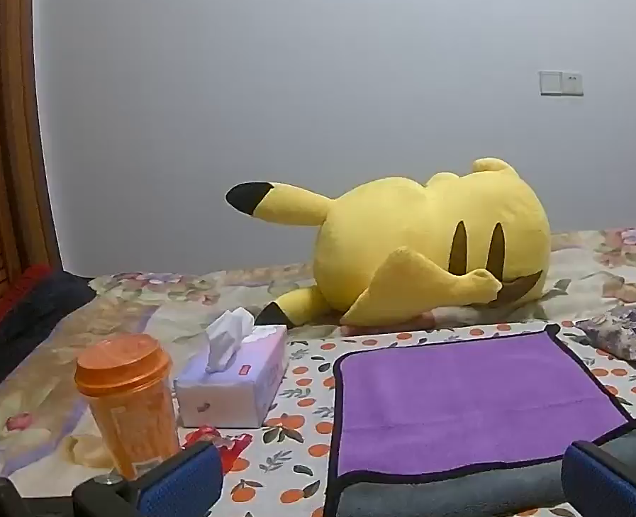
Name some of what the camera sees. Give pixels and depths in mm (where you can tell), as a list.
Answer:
- yellow plush (427, 244)
- tissue box (235, 379): 522 mm
- red wrapper (234, 451): 480 mm
- orange cup (131, 400): 379 mm
- purple packet (632, 335): 567 mm
- purple towel (461, 408): 507 mm

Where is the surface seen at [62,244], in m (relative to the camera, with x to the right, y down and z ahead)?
(-1.063, -0.084, 2.005)

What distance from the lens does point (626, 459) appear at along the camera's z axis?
0.35 m

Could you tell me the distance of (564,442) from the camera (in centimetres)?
42.1

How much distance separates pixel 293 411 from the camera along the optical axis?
55.1 centimetres

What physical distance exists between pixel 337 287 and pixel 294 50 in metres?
1.24

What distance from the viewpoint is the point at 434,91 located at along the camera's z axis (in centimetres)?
178.1

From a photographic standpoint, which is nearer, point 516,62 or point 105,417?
point 105,417

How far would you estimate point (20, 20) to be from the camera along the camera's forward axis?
5.464ft

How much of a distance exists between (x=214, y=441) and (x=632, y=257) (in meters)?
0.95

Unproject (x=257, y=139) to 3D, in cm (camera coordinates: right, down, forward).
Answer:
(-22.5, -42.8, 186.3)

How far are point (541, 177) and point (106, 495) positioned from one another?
1961 millimetres

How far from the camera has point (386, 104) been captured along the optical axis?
5.919 feet

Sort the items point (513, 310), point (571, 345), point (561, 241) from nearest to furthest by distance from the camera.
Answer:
point (571, 345), point (513, 310), point (561, 241)

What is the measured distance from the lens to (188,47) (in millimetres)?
1797

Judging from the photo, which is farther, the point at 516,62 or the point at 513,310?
the point at 516,62

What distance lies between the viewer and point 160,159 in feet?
6.23

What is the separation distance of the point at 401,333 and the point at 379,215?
18.8 cm
